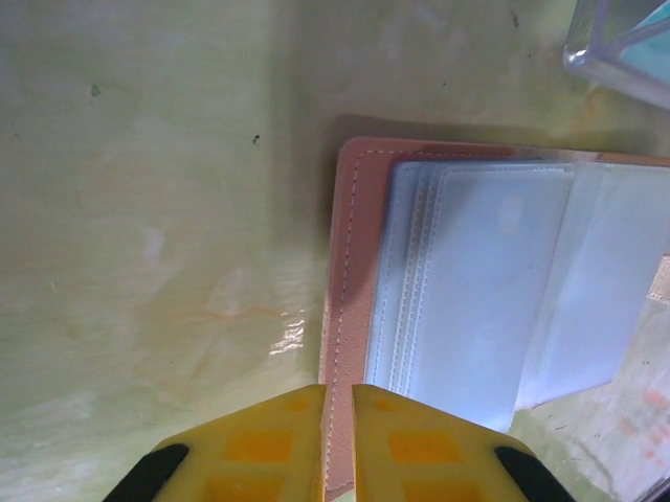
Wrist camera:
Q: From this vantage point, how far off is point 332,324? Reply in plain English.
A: Point 332,324 lies at roughly 10.3 cm from the camera.
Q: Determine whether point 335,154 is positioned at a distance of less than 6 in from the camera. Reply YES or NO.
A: YES.
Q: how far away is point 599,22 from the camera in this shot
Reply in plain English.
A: Point 599,22 has a depth from the camera of 12.6 cm.
